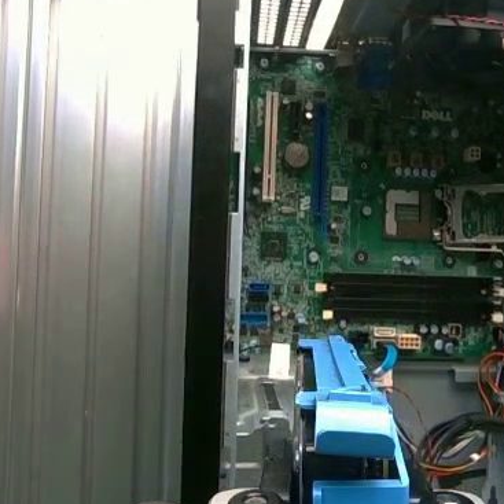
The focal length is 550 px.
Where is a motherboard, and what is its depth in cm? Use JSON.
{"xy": [385, 214], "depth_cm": 44.3}
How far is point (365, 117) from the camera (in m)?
0.444
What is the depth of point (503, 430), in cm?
39.3
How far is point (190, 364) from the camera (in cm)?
26.9
